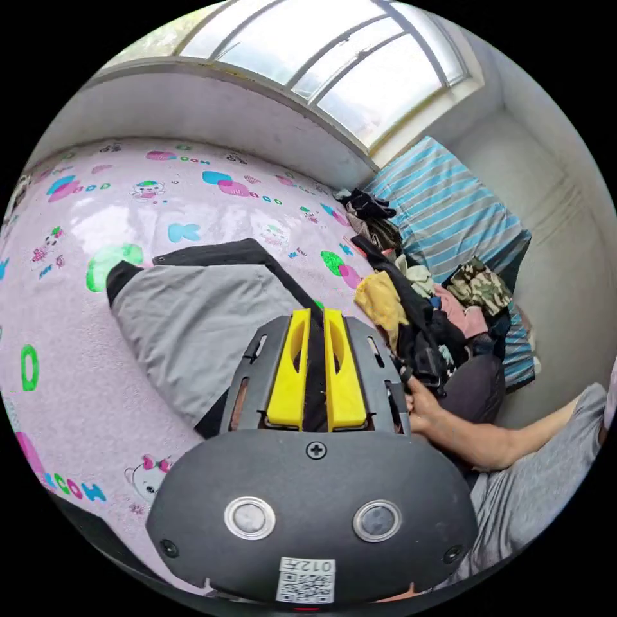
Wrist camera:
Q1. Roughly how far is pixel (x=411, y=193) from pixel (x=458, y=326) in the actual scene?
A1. About 1.274 meters apart.

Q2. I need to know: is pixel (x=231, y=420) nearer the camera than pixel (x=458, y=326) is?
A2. yes

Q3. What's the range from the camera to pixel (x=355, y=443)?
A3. Approximately 0.048 meters.

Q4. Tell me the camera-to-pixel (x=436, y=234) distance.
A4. Its depth is about 1.239 meters.

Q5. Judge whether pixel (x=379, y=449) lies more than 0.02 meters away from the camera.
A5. yes

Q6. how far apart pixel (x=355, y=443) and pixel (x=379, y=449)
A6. I'd say 0.008 meters.

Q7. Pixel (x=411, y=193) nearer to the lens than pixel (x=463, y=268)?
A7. no

